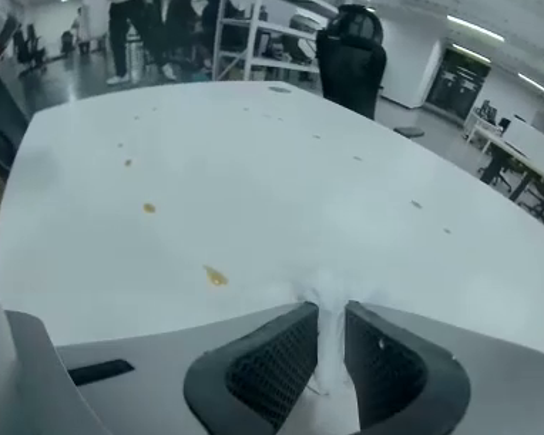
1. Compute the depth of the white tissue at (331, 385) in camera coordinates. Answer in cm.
about 9.9 centimetres
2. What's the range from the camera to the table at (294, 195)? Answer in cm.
about 19.3 centimetres
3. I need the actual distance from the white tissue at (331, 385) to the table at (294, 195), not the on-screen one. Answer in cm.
about 14.7 centimetres
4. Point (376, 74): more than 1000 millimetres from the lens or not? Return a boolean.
false
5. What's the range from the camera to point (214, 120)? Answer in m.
about 0.298 metres
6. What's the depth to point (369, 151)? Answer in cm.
about 28.9 centimetres
